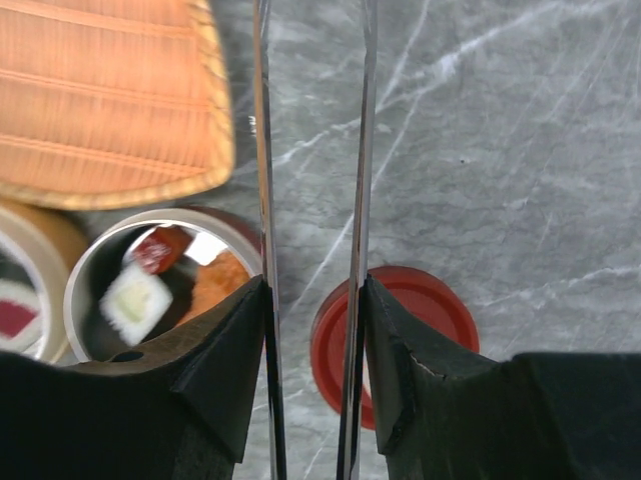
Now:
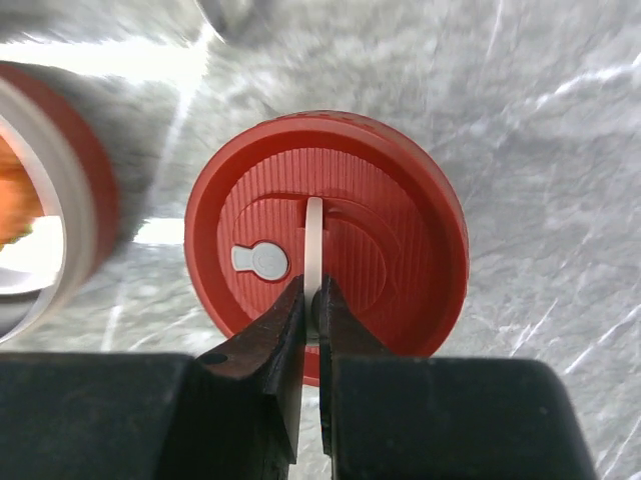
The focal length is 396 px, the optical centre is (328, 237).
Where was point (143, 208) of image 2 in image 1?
[287, 314]
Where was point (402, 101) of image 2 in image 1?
[475, 270]
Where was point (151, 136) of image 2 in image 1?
[304, 269]
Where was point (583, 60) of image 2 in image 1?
[604, 259]
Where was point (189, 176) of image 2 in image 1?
[322, 298]
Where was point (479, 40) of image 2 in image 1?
[533, 238]
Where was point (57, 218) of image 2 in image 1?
hidden
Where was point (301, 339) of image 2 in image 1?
on the gripper
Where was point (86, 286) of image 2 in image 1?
hidden
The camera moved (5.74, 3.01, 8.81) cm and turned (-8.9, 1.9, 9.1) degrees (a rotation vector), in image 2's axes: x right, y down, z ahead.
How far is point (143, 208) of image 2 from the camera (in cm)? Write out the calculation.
Match in image 1: (287, 314)
Lens distortion: small
With the camera's turn undone = (287, 314) rotated by (8.9, -1.9, -9.1) degrees = (282, 258)
Parallax in x = 282 − 143 = 139 px
Pixels from centre = 282 − 328 = -46 px
Depth = (focal length × move right − pixels from centre × move ahead) / parallax = (396 × 5.74 − (-46) × 8.81) / 139 = (2273.04 − (-405.26)) / 139 = 2678.3 / 139 = 19.3 cm
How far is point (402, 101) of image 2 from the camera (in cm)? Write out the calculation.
Match in image 1: (475, 270)
Lens distortion: small
With the camera's turn undone = (475, 270) rotated by (8.9, -1.9, -9.1) degrees = (459, 186)
Parallax in y = 186 − 101 = 85 px
Pixels from centre = 186 − 237 = -51 px
Depth = (focal length × move down − pixels from centre × move ahead) / parallax = (396 × 3.01 − (-51) × 8.81) / 85 = (1191.96 − (-449.31)) / 85 = 1641.27 / 85 = 19.3 cm
